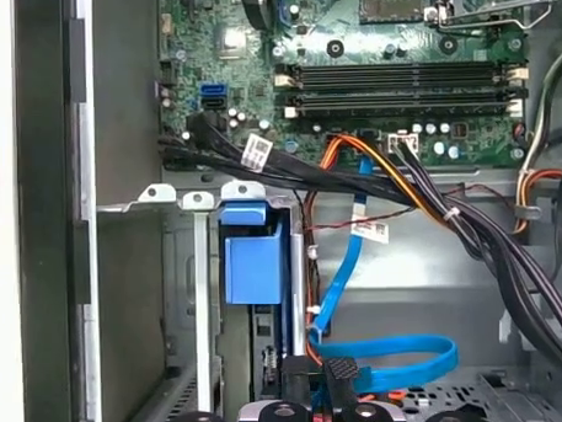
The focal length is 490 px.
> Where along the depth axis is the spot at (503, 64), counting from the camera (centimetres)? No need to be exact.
Approximately 30 centimetres.
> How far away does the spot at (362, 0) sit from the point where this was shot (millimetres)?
It's about 321 millimetres away.
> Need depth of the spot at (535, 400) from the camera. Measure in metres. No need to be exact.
0.31 metres.
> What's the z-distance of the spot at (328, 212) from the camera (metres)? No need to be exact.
I'd estimate 0.34 metres.
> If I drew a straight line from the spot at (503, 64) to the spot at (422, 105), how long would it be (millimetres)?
Estimated: 62 millimetres.
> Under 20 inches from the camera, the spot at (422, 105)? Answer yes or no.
Yes
